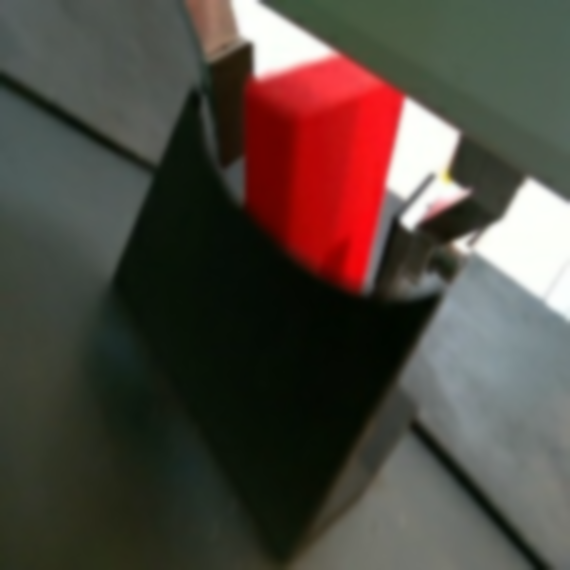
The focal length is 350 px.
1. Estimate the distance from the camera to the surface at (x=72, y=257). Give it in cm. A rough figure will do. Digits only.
15
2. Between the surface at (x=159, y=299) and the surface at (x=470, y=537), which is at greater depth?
surface at (x=470, y=537)
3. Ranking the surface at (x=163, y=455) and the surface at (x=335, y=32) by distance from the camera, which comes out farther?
surface at (x=163, y=455)
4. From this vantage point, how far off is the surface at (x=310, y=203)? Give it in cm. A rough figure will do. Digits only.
12
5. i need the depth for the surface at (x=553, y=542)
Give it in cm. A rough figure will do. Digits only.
25
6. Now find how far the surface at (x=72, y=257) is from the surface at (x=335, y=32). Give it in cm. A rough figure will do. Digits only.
13
